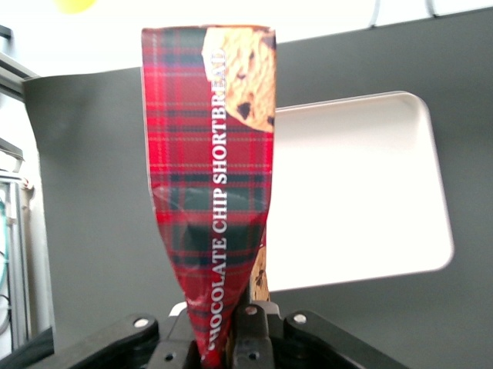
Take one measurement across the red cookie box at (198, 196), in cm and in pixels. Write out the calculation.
Physical size ≈ 3.2 cm
Endpoints: (152, 198), (270, 195)
Size in pixels = √((270 - 152)² + (198 - 195)²) = 118 px
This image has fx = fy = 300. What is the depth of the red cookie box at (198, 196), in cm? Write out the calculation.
Distance = focal length × physical size / size in pixels = 300 × 3.2 / 118 = 8.1 cm
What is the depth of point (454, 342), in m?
0.469
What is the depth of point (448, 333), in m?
0.470
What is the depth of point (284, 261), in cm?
48.1
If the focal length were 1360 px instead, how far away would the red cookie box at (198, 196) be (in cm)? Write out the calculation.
Distance = focal length × physical size / size in pixels = 1360 × 3.2 / 118 = 36.9 cm
